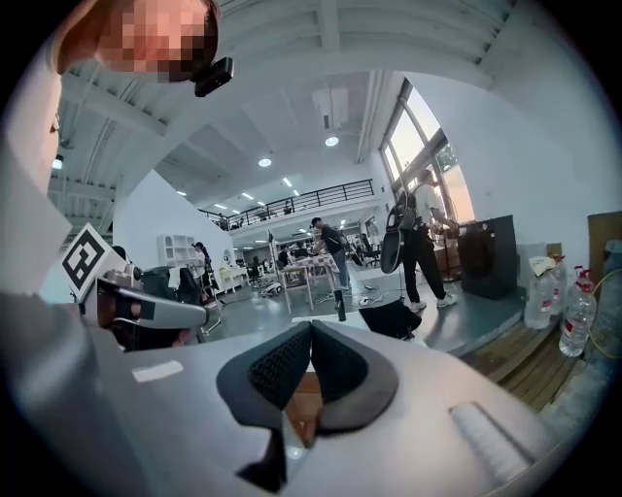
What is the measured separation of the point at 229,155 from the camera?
16.227 feet

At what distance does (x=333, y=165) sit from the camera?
6.230 metres

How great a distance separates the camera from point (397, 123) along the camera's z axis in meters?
3.264

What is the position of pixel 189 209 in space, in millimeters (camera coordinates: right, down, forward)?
(-3583, -1129, 3497)

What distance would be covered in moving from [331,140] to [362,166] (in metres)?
2.175

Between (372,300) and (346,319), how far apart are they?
4.917ft

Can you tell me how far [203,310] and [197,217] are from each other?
5.060 m

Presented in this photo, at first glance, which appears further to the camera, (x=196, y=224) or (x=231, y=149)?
(x=231, y=149)

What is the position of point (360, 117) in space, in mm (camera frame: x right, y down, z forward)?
(1727, -4592, 4030)

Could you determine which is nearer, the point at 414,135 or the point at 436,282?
the point at 436,282

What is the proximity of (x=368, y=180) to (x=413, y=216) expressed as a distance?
19.374ft

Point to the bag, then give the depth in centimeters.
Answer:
(391, 318), 57.5 centimeters

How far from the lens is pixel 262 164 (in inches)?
211.99

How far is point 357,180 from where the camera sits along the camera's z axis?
6449mm

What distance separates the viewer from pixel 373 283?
2745 millimetres

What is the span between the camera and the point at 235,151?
190.37 inches

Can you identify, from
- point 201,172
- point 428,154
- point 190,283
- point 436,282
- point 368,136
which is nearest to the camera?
point 436,282

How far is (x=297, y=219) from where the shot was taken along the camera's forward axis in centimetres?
642.6
